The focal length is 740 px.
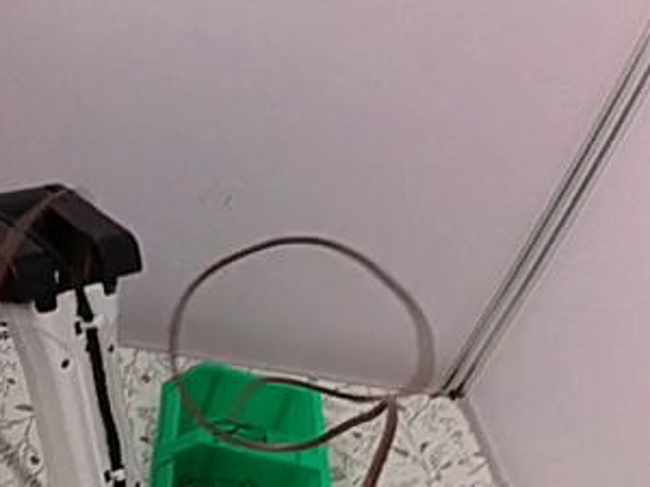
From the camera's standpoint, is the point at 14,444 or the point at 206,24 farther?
the point at 206,24

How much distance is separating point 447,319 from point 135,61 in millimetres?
579

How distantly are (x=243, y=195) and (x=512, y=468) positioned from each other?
521 millimetres

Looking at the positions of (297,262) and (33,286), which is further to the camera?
(297,262)

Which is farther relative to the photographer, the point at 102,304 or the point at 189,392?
the point at 189,392

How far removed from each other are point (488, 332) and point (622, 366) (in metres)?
0.28

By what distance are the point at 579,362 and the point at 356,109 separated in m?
0.43

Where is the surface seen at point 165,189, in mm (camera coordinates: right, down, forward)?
(-192, -67, 879)

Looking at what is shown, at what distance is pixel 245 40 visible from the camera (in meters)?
0.80

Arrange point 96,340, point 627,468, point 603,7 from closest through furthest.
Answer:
1. point 96,340
2. point 627,468
3. point 603,7

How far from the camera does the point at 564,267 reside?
0.98 metres

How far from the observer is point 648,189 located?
2.817 ft

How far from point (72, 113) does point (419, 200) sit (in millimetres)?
447

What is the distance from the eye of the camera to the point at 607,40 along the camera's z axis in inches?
34.55

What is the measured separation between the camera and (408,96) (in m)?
0.87

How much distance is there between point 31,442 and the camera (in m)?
0.72

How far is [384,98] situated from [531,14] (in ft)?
0.68

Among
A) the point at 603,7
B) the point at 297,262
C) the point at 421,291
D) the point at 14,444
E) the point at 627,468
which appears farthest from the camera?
the point at 421,291

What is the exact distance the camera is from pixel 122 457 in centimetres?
43.3

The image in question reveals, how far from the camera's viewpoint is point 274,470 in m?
0.74

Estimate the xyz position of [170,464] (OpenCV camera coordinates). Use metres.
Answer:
(-0.157, 0.220, 0.708)

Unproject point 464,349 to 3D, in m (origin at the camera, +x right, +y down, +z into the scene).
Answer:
(0.215, 0.162, 1.116)

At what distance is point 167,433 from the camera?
76.0 cm
